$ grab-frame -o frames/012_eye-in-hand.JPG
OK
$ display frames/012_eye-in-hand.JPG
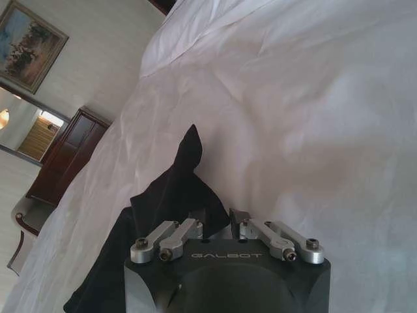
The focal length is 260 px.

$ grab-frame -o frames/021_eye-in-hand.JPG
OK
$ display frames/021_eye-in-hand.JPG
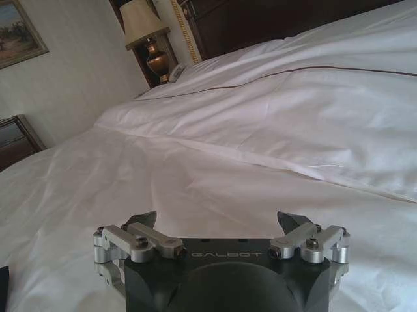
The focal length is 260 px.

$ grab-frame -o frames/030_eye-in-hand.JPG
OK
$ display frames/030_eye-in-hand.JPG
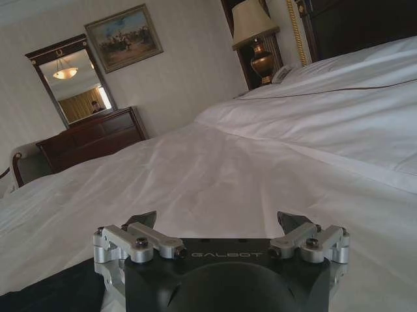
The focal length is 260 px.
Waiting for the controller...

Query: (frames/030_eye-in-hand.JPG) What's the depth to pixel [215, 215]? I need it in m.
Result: Around 0.37 metres.
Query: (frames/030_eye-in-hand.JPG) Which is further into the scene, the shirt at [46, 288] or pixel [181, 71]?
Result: Pixel [181, 71].
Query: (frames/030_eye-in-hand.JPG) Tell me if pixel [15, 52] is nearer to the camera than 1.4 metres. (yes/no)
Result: No.
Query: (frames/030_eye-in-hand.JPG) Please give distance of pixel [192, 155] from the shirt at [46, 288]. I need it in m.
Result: Around 0.49 metres.
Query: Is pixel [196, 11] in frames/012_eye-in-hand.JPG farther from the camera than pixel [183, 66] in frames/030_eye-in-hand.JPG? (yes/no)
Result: No.
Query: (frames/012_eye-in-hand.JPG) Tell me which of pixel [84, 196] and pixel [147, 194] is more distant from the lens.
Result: Pixel [84, 196].
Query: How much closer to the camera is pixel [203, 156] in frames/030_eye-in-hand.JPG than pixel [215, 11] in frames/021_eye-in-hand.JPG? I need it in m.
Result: 0.94 metres.
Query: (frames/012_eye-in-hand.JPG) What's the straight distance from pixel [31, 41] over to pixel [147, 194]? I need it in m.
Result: Around 3.42 metres.
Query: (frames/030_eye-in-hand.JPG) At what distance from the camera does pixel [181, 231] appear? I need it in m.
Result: Around 0.36 metres.
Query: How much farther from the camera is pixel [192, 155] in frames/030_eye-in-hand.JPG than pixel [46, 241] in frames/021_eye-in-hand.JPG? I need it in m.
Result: 0.35 metres.
